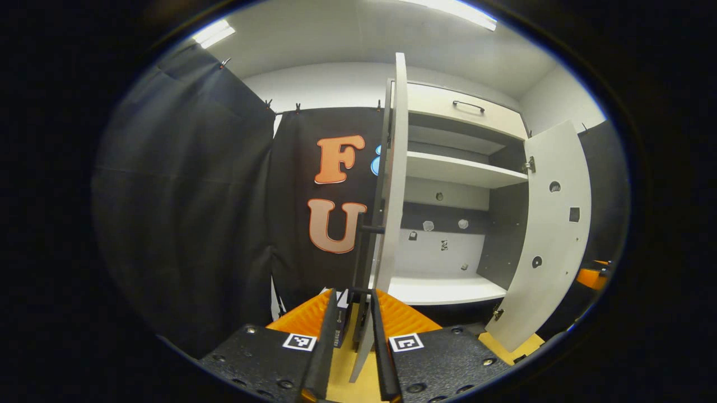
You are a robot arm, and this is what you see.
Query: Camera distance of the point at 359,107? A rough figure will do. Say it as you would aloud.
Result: thirty-nine inches
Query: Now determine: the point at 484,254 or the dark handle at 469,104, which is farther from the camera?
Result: the point at 484,254
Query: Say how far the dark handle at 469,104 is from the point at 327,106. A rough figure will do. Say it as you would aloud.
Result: thirty-six inches
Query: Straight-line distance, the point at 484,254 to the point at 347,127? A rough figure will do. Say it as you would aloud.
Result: forty-one inches
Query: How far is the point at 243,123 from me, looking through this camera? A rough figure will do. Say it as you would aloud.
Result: twenty-eight inches
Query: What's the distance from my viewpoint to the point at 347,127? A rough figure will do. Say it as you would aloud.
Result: thirty-eight inches
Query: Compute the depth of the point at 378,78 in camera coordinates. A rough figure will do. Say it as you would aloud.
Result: forty inches
